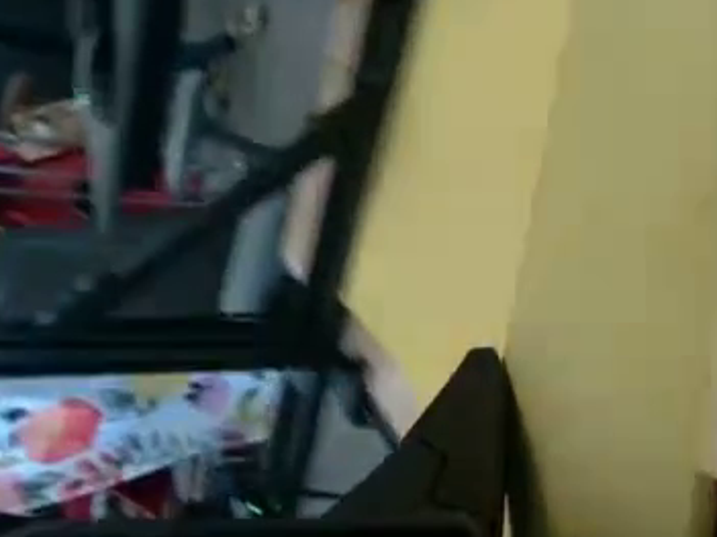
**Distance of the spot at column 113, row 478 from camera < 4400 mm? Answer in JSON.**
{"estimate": true}

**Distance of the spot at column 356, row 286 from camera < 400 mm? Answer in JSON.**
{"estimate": false}

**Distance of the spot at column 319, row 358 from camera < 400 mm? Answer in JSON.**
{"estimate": false}

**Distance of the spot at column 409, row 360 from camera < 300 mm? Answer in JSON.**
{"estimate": false}

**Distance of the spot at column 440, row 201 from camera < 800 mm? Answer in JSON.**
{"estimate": true}

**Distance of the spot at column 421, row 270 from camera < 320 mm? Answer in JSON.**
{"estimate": false}

